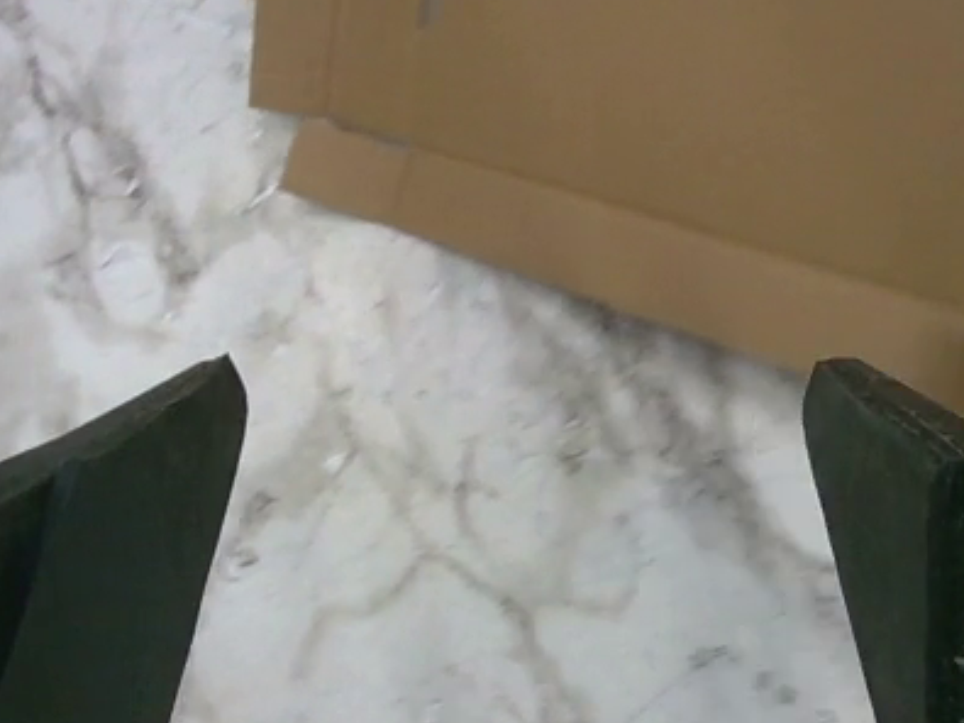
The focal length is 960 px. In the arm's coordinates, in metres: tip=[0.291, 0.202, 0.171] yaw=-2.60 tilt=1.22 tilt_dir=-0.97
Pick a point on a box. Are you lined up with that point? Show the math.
Box: pixel (801, 15)
Going straight down, the gripper lands at: (607, 485)
Error right in the picture ≈ 0.061 m
Error up in the picture ≈ 0.114 m
Picture right, in the arm's axes = (cos(yaw), sin(yaw)) = (cos(-2.60), sin(-2.60)) = (-0.857, -0.516)
Picture up, in the arm's axes = (-sin(yaw), cos(yaw)) = (0.516, -0.857)
Move = error right · picture right + error up · picture up = 0.061 · (-0.857, -0.516) + 0.114 · (0.516, -0.857) = (0.007, -0.129) m
New position = tip + move = (0.291, 0.202) + (0.007, -0.129) = (0.298, 0.073) m
Length of the move = √(0.007² + (-0.129)²) = 0.129 m
Lined up (within 0.02 m)? 0.129 ≥ 0.02, so no
